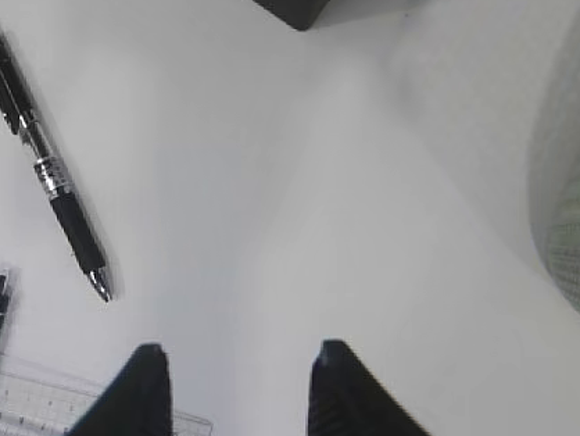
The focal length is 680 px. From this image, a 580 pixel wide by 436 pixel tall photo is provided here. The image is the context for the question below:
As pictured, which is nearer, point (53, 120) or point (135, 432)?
point (135, 432)

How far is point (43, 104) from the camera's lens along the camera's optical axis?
1.042 ft

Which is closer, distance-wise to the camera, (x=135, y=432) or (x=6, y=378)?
(x=135, y=432)

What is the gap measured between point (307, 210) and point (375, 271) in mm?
43

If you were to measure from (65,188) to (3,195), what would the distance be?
0.104ft

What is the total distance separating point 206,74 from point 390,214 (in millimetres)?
111

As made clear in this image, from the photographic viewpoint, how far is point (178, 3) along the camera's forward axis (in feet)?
1.063

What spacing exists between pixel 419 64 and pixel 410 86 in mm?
12

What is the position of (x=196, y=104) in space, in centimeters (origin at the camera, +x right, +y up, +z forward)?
(-4.5, 5.4, 32.3)

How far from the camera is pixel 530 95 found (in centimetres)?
33.6

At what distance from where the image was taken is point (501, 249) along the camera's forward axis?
333mm

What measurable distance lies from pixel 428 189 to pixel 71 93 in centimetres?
17.6

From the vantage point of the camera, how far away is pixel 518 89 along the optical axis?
1.101 feet

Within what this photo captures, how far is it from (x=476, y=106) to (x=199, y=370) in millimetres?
182

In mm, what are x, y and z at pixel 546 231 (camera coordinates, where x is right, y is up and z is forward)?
(121, -6, 334)

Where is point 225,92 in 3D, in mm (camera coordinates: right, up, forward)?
(-31, 60, 324)

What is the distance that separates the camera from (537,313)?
33.3 cm

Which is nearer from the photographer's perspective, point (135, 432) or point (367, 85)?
point (135, 432)

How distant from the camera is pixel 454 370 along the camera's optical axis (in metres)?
0.329

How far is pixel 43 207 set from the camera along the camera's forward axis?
1.036 feet

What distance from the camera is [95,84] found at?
0.320 metres
